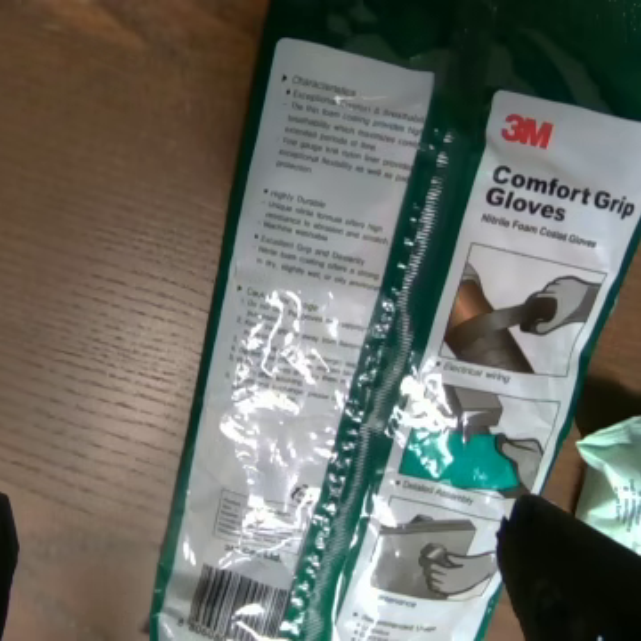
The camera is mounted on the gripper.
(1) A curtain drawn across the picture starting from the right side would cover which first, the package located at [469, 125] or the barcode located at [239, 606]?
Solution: the package
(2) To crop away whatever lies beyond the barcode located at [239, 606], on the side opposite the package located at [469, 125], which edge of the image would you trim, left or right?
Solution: left
